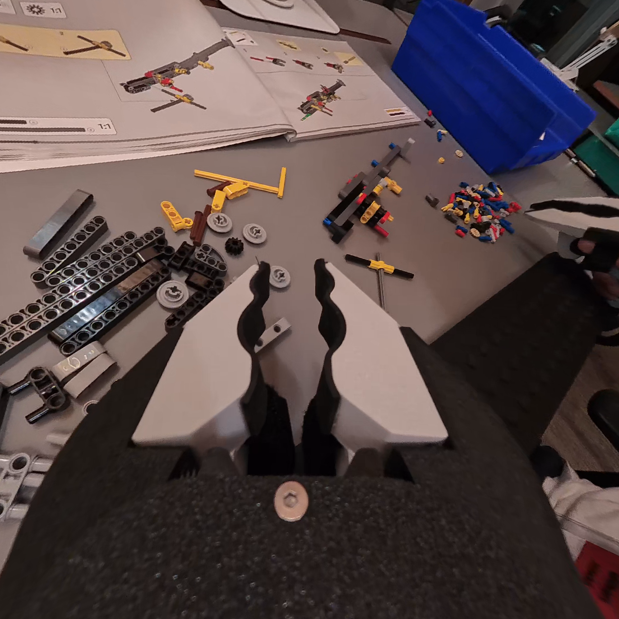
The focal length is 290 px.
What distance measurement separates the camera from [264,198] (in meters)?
0.249

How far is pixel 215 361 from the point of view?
3.21 inches

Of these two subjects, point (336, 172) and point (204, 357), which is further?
point (336, 172)

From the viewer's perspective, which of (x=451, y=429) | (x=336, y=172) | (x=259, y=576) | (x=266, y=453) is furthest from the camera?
(x=336, y=172)

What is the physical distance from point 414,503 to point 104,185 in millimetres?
247

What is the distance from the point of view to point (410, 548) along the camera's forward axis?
4.7 cm

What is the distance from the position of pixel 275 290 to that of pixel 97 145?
171mm

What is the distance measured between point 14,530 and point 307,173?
309 mm

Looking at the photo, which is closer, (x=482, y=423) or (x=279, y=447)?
(x=482, y=423)

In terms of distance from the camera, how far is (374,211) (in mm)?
272

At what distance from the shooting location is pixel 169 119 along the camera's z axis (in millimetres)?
239

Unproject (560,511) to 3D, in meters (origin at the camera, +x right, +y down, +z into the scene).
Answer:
(0.235, 0.189, 0.292)

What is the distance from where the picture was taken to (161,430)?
0.064 metres

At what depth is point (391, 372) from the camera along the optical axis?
0.268 ft

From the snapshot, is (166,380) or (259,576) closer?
(259,576)

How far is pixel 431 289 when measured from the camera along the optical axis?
28.5 cm

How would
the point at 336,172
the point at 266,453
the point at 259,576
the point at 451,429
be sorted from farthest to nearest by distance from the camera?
the point at 336,172 > the point at 266,453 > the point at 451,429 > the point at 259,576

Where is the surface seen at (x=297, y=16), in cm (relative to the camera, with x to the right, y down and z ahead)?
(-2.2, -46.9, 44.5)

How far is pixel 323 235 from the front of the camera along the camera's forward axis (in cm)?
25.9

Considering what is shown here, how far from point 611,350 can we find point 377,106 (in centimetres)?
222.8

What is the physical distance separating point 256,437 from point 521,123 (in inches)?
20.33

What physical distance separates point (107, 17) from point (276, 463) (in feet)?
1.343

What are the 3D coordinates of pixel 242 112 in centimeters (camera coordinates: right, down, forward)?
(-6.7, -19.4, 27.4)
